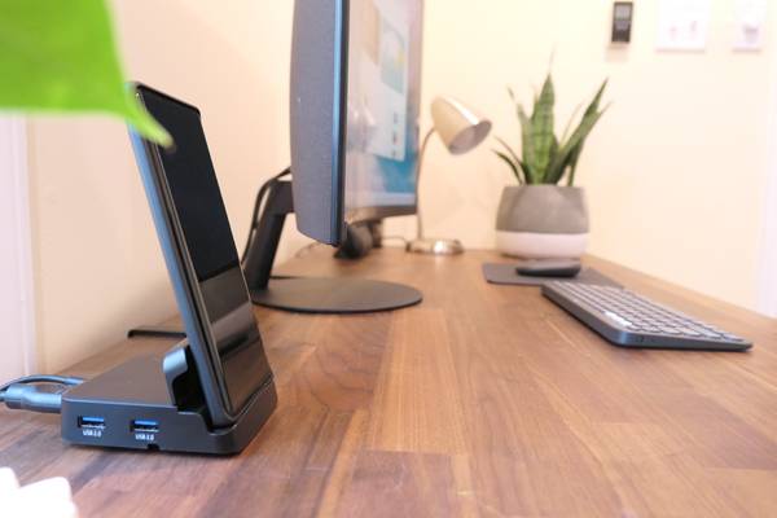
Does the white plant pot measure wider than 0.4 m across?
no
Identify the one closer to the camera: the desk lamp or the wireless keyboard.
the wireless keyboard
